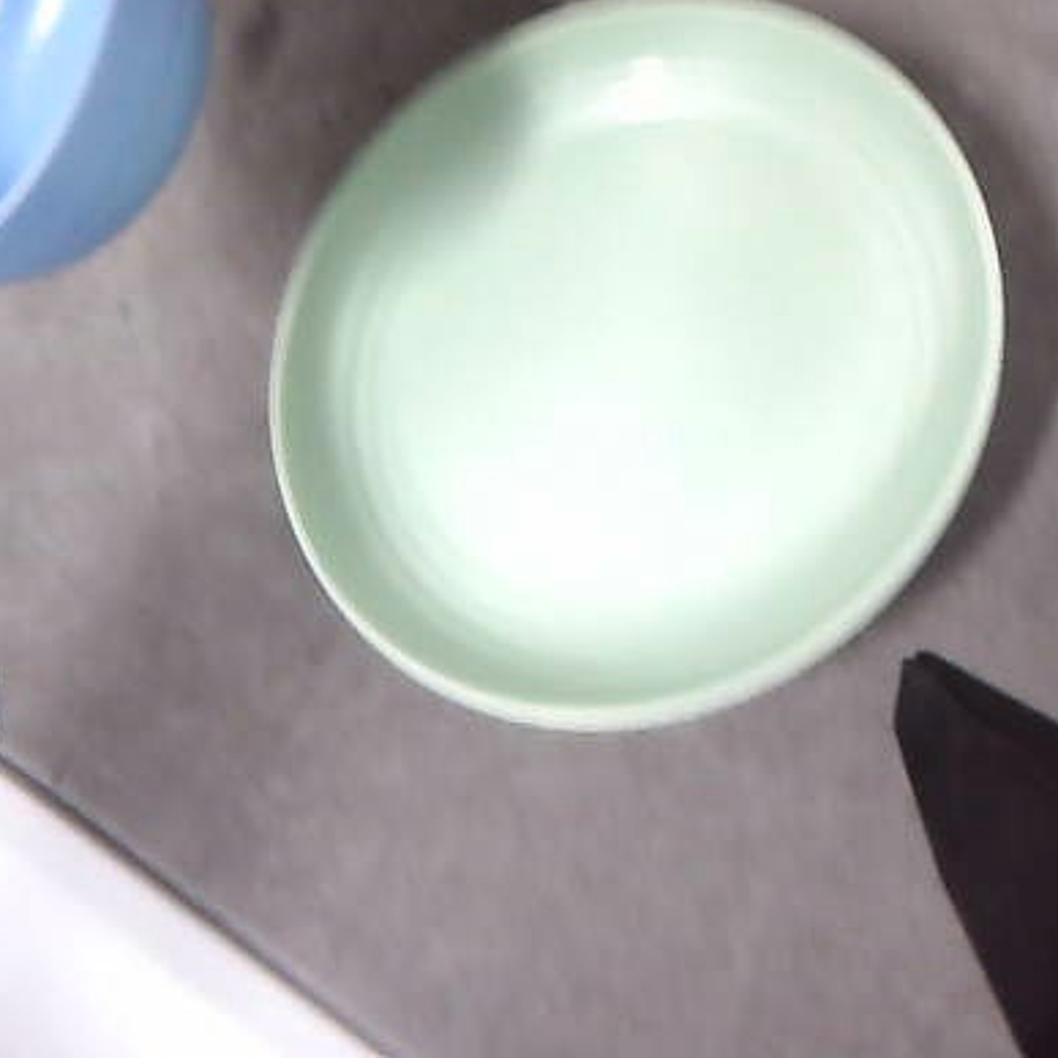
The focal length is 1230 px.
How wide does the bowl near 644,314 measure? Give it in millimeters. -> Probably around 194 millimeters.
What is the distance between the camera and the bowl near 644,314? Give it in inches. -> Around 13 inches.
